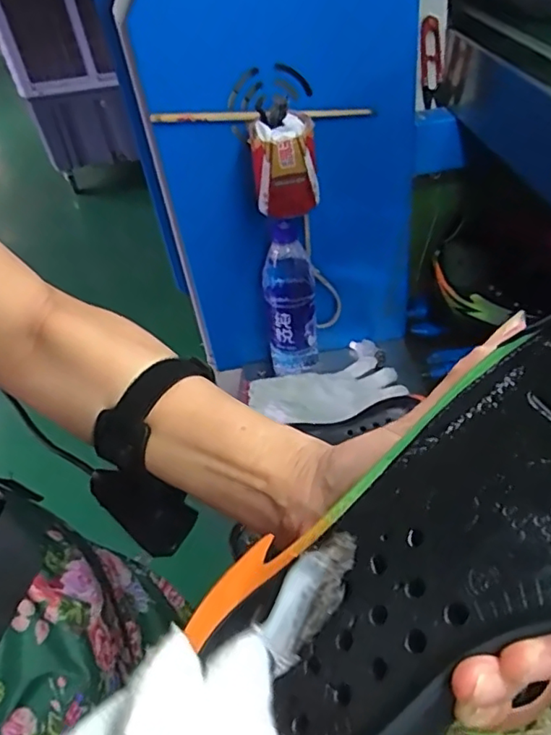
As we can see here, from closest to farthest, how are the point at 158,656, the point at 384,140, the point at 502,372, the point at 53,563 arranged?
the point at 158,656, the point at 502,372, the point at 53,563, the point at 384,140

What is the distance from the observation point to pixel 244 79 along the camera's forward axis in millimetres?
602

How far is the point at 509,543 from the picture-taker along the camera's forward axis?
0.635 ft

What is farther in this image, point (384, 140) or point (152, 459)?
point (384, 140)

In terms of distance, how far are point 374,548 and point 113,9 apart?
57.7 centimetres

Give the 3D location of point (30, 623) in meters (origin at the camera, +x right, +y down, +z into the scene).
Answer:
(-0.132, 0.138, 0.307)

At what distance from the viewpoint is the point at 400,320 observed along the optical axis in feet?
2.582

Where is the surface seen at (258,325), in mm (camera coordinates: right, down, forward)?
(-23, -55, 756)

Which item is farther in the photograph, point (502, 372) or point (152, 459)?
point (152, 459)

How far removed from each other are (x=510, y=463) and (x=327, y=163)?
0.573 meters

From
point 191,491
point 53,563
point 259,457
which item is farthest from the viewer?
point 53,563

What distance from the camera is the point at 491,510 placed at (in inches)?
7.99

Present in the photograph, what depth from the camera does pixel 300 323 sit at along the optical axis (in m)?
0.722

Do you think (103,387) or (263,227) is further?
(263,227)

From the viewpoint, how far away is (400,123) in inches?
25.01

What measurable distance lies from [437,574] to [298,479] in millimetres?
79

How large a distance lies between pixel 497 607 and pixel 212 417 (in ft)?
0.530

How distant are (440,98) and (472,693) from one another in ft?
2.070

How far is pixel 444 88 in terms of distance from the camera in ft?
2.072

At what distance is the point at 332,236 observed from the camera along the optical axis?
75.2 cm

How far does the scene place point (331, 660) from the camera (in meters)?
0.215

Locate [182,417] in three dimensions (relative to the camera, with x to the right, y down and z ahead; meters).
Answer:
(-0.049, 0.026, 0.301)

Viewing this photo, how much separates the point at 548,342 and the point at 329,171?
21.81 inches
